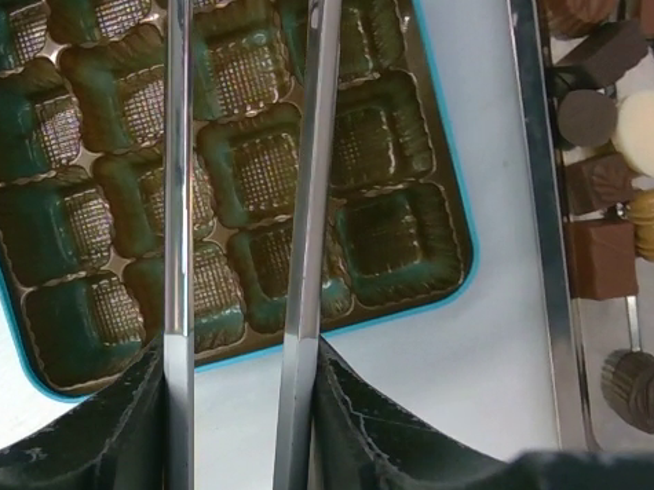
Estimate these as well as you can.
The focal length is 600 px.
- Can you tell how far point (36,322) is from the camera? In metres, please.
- 0.225 metres.
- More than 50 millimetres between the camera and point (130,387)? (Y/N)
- Y.
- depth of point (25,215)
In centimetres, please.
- 23.1 centimetres.
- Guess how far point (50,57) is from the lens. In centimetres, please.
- 21.7 centimetres.
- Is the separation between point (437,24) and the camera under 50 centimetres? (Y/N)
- Y.
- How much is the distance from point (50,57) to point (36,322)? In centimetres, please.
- 10.4 centimetres.
